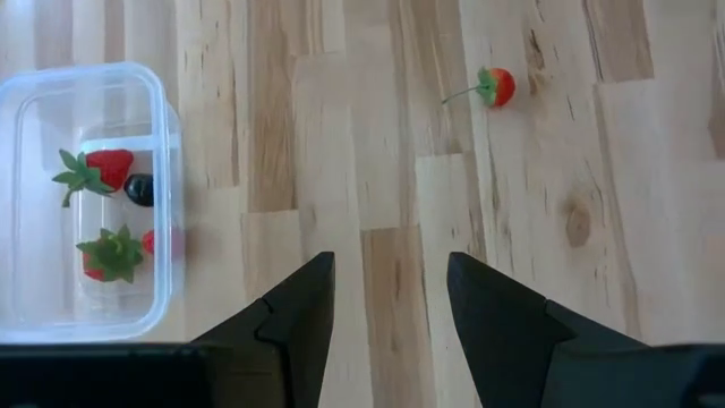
[request] For the fingers to point straight at the tupperware, how much horizontal and vertical travel is needed (cm)? Return JSON. Use signs: + is left and up.
[reply] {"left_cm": 24.5, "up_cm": 3.0}
[request] Is the strawberry at <96, 173> left or right of the robot hand? Return JSON.
[reply] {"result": "left"}
[request] gripper pushed 7 cm where it points... still short of the strawberry at <96, 173>? Return JSON.
[reply] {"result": true}
